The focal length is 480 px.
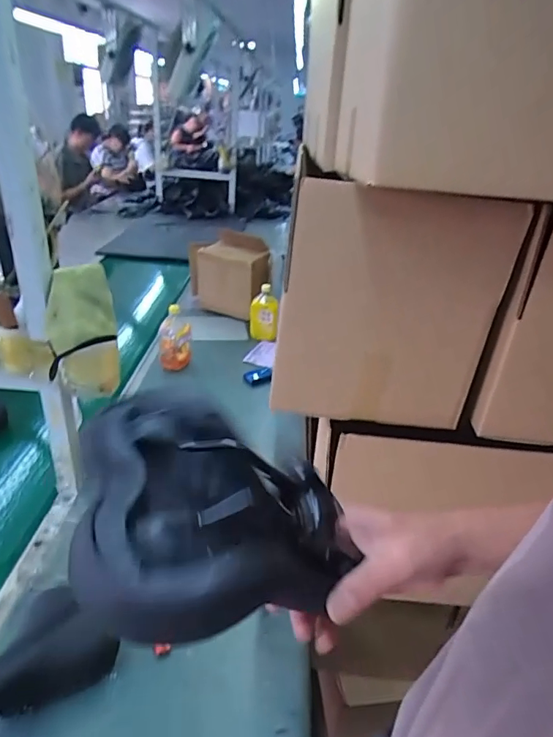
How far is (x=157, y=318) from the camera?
8.120 feet

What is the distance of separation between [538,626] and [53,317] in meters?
0.784

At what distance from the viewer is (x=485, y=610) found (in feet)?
1.066

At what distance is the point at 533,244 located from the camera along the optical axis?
1.977 feet

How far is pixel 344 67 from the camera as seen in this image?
69.3cm

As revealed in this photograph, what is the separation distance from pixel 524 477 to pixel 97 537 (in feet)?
2.184

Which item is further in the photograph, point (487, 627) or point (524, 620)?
point (487, 627)

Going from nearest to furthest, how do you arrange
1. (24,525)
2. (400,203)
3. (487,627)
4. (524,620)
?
(524,620) → (487,627) → (400,203) → (24,525)

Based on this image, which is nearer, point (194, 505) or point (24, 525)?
point (194, 505)

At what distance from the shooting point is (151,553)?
0.720ft

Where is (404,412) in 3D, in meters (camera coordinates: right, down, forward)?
(0.200, 0.069, 0.747)

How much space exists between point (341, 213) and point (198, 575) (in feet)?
1.618

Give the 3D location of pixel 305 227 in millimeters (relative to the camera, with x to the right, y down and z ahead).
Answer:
(37, -181, 610)

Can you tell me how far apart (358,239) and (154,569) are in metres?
0.500

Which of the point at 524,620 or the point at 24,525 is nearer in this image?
the point at 524,620

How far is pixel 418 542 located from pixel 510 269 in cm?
42.0

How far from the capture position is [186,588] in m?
0.218

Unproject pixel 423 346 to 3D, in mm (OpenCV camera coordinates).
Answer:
(208, -31, 676)

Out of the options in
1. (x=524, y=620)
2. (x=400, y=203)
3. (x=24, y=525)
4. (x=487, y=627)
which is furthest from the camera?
(x=24, y=525)

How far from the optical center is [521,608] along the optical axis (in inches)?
11.26

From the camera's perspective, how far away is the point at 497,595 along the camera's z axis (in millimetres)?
320

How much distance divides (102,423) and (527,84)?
0.479 meters

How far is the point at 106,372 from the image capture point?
106.1cm
